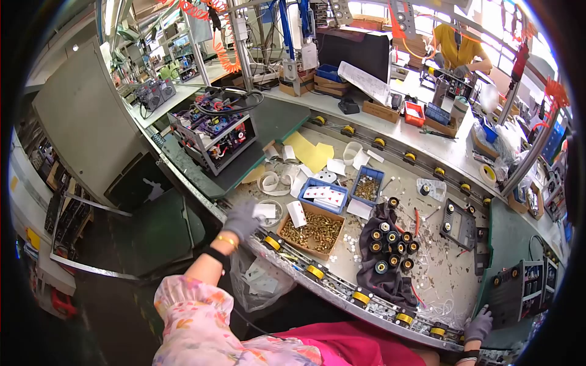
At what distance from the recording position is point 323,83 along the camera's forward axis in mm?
859

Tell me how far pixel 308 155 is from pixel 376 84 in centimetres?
52.9

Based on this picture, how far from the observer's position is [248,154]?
691mm

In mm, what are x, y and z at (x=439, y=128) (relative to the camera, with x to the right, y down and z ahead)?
(691, -244, 677)

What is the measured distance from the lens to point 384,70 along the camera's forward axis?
0.747 meters

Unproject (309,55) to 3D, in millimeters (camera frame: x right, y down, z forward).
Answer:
(60, -494, 629)

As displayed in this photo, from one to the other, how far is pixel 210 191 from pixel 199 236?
55.0cm

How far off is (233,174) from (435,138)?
2.875ft

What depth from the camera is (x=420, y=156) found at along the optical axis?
63.4 cm

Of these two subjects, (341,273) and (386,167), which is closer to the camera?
(341,273)

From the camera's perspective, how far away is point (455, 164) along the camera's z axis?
0.568m

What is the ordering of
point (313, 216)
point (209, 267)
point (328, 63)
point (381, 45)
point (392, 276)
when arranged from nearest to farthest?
point (209, 267) → point (392, 276) → point (313, 216) → point (381, 45) → point (328, 63)

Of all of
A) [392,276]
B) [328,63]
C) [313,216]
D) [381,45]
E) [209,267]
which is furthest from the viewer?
[328,63]

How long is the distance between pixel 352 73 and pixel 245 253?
0.921 m

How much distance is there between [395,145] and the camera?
27.33 inches

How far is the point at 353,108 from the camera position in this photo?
0.779 meters

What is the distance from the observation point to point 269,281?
0.553 metres

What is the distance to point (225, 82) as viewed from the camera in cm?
248.5

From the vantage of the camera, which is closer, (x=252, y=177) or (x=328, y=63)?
(x=252, y=177)

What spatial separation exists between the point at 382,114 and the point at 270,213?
2.104 ft

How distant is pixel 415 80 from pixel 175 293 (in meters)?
1.769

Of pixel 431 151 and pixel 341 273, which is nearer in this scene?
pixel 341 273

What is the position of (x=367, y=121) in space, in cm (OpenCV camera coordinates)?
(32.2, -25.4, 75.6)
